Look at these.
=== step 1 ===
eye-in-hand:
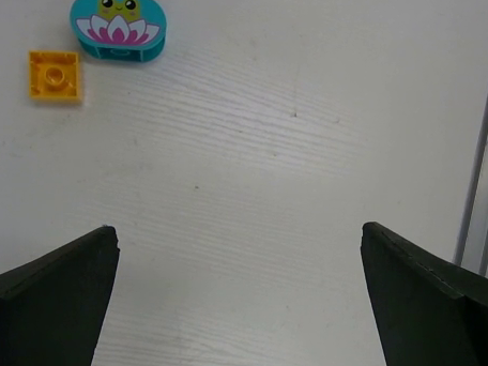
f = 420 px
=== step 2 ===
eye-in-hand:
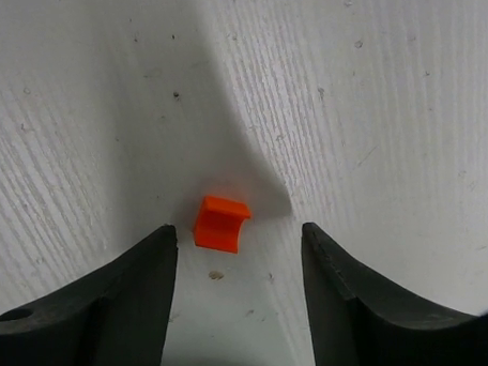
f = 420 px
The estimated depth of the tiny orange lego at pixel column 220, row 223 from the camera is 149 mm.
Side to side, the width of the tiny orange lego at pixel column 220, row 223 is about 16 mm.
